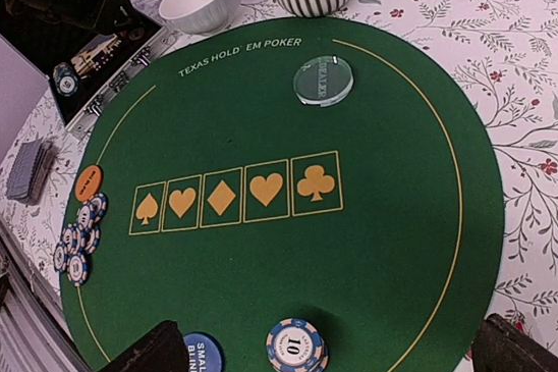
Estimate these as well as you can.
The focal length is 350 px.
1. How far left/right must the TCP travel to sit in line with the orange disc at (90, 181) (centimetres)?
It comes to 29.0 centimeters to the left.
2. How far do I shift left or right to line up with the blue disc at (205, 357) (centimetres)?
Just about 9.8 centimeters to the left.
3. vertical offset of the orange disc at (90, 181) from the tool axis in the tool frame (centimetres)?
The gripper should go 8.6 centimeters down.
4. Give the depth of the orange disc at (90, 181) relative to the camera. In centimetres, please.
Roughly 36.0 centimeters.
